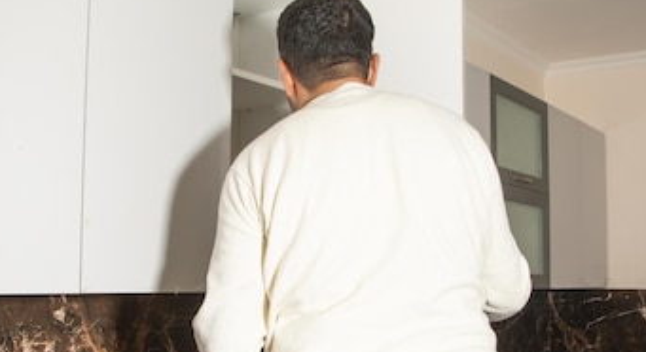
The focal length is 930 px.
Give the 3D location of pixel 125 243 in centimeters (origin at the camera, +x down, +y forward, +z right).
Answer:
(12, 160, -34)

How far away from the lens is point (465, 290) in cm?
136

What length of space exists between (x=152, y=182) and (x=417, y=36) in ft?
2.37

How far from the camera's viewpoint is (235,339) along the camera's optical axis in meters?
1.34

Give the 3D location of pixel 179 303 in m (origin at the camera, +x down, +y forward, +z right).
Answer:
(0.29, 2.15, -0.33)

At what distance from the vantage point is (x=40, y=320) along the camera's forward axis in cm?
178

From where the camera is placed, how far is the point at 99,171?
1.55m

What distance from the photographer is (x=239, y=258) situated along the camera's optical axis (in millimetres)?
1361

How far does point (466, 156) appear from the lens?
143cm

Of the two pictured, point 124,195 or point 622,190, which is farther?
point 622,190

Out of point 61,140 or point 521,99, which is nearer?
point 61,140

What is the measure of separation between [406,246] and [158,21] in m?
0.68

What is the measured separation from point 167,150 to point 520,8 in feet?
7.19

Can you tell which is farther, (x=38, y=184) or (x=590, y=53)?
(x=590, y=53)

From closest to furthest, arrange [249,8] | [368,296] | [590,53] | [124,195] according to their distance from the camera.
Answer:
[368,296], [124,195], [249,8], [590,53]

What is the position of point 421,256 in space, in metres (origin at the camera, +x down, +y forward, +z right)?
(0.11, 1.33, 0.14)

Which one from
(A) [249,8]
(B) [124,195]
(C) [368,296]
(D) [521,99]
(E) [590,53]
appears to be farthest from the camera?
(E) [590,53]

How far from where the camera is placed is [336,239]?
1.33m

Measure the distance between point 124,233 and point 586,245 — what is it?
2.76 m

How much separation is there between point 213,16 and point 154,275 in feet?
1.74

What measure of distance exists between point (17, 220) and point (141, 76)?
0.37 meters

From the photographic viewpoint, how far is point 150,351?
204cm

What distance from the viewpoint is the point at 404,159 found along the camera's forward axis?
1.36 metres
